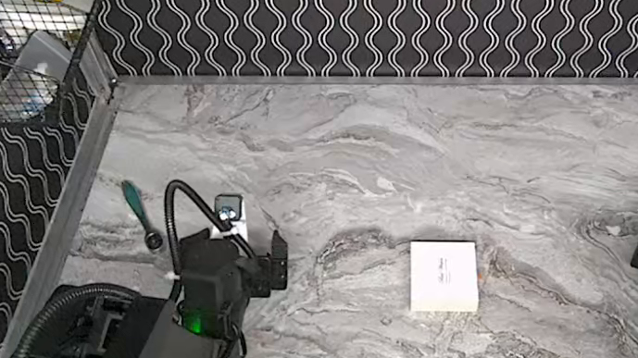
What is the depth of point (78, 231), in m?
1.031
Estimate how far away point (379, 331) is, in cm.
93.7
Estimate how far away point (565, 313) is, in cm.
96.1
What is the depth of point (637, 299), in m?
0.968
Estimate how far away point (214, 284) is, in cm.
73.1
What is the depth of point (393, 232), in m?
1.033
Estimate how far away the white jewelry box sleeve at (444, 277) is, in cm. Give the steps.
Real size ≈ 9.3 cm
Edges: (410, 277), (478, 277)
Apparent size = 478 - 410 = 68 px
Focal length ≈ 690 px
Distance = focal length · real size / apparent size = 690 · 9.3 / 68 = 94.4 cm
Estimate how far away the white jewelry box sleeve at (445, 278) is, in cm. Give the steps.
Real size ≈ 9.8 cm
Edges: (445, 242), (445, 313)
Apparent size = 313 - 242 = 71 px
Distance = focal length · real size / apparent size = 690 · 9.8 / 71 = 95.2 cm
